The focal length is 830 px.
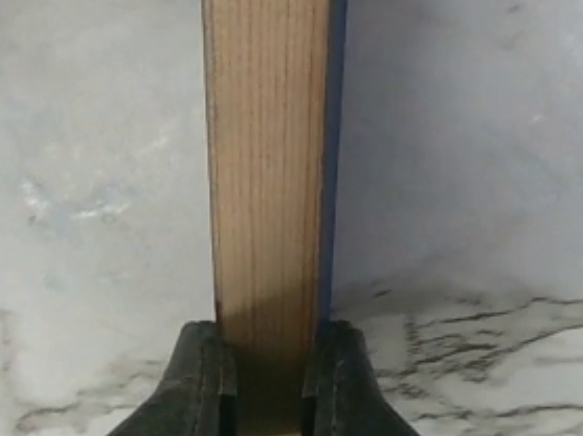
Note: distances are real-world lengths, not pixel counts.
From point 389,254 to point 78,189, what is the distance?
59mm

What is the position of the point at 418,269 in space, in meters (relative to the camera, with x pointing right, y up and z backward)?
(0.023, -0.009, -0.151)

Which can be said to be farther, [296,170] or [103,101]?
[103,101]

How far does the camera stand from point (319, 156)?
0.115 metres

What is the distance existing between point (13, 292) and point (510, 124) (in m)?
0.106

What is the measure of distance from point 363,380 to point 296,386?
0.67 inches

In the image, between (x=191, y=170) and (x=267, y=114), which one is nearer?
(x=267, y=114)

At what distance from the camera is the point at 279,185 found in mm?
116

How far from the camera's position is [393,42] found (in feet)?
0.425

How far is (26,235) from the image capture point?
0.538ft

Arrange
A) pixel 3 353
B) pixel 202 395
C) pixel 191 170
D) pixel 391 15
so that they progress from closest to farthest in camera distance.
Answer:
pixel 202 395, pixel 391 15, pixel 191 170, pixel 3 353

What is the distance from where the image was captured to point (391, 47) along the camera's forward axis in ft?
0.426

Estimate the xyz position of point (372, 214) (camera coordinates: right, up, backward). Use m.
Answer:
(0.014, 0.000, -0.147)

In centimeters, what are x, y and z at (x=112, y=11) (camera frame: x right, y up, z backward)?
(-2.9, 3.4, -13.6)

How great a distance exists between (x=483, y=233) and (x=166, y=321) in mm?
67

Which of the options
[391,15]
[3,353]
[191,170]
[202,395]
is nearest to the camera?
[202,395]

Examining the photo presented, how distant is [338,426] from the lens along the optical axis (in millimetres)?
94

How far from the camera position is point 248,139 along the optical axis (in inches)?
4.43

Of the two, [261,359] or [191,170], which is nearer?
[261,359]

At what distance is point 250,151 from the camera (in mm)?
113

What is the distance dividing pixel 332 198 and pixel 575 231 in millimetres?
43

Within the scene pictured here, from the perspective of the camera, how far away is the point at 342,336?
13.5 centimetres

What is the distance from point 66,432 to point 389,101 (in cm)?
11.3
